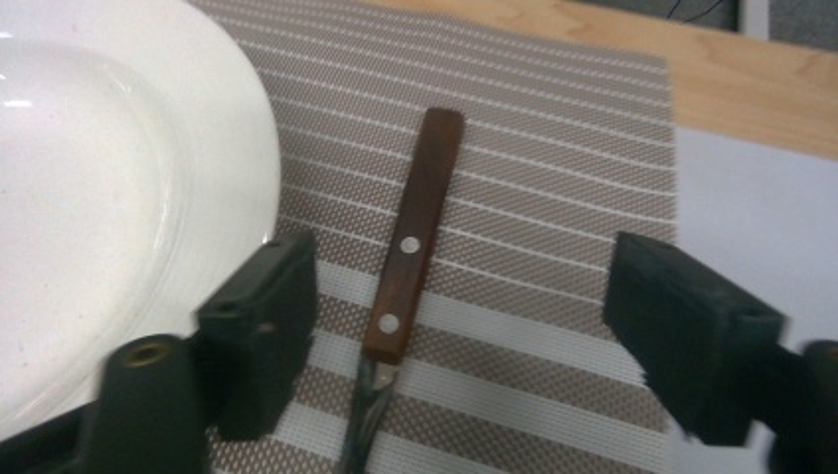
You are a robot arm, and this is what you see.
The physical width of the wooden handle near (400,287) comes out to 13 mm.
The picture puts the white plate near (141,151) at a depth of 149 mm.
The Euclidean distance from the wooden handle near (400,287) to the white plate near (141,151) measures 103 mm.
